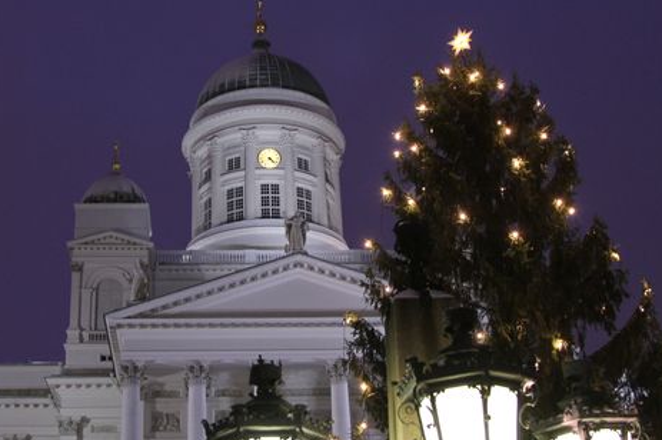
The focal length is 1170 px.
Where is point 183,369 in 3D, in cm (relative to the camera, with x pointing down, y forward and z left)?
(459, 3586, 453)

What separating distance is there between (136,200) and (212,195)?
362 cm

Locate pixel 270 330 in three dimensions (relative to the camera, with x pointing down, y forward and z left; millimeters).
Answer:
(3425, 36108, 1857)

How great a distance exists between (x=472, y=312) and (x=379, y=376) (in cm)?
866

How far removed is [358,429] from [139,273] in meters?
33.1

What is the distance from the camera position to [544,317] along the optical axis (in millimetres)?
11683

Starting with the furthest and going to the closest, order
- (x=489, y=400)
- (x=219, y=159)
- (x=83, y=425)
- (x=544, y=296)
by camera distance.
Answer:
(x=219, y=159)
(x=83, y=425)
(x=544, y=296)
(x=489, y=400)

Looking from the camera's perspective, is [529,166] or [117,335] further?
[117,335]

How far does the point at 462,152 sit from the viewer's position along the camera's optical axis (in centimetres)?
1306

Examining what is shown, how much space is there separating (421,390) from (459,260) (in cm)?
762

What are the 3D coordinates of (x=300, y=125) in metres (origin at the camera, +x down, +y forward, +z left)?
(-4.25, 52.55, 1.34)

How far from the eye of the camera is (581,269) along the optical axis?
12289mm

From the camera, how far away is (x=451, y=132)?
13060 millimetres

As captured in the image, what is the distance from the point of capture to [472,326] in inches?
200

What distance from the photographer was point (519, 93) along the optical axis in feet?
44.1

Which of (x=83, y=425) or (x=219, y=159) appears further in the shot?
(x=219, y=159)

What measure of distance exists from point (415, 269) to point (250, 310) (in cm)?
3034

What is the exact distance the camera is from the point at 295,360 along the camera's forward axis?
118ft

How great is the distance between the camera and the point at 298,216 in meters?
41.1

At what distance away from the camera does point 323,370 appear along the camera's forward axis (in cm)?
3738

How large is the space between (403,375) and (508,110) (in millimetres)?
8087

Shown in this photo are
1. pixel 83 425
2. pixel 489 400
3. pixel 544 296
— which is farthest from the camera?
pixel 83 425

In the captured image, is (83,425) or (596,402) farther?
(83,425)
